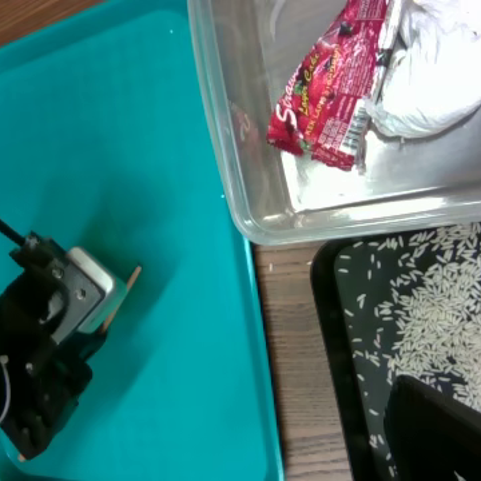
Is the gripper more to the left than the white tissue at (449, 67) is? Yes
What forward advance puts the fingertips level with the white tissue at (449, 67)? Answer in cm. 16.8 cm
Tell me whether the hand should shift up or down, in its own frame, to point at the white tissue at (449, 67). Up
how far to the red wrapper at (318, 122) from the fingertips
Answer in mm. 225 mm
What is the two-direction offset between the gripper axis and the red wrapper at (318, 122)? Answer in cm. 8.8 cm to the right / 2.5 cm up
